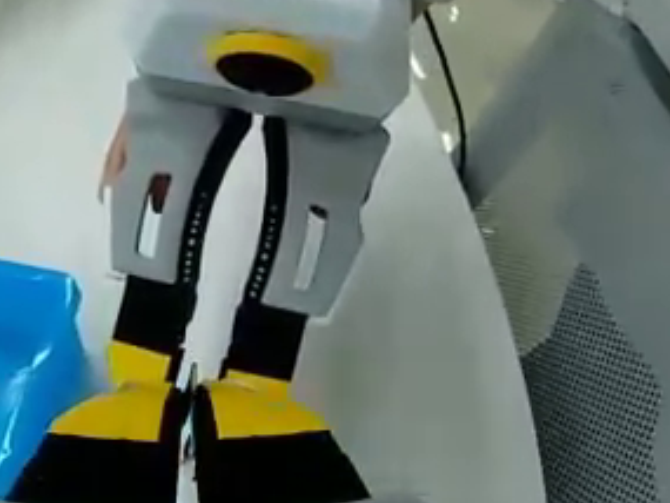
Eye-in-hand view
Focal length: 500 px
The spot at pixel (196, 17) is less than 21 cm from camera, true? (yes/no) yes
What depth does the camera see the spot at pixel (560, 12) at? Answer in centimeters. 30.9
Distance of the spot at pixel (560, 12) relative to the spot at pixel (196, 17)? Answer in centimeters. 31.8
Find which of the spot at pixel (327, 283) and the spot at pixel (12, 344) lies farther from the camera. spot at pixel (12, 344)
The spot at pixel (504, 377) is how far from the camera? Answer in centimeters. 26.3
